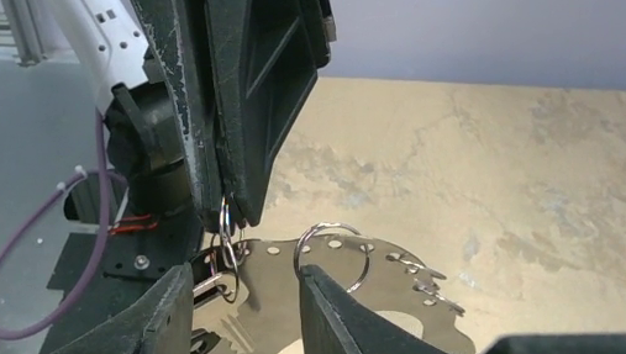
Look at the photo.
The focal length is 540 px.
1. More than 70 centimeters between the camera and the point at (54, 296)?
No
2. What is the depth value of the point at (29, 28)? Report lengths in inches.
I'd estimate 27.5 inches.
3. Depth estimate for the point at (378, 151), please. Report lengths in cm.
It's 63.6 centimeters away.
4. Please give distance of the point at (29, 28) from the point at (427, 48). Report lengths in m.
Around 0.549 meters, point to point.
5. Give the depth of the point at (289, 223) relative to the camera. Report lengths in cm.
I'd estimate 54.5 centimeters.
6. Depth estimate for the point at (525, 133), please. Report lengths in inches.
26.6 inches, roughly.
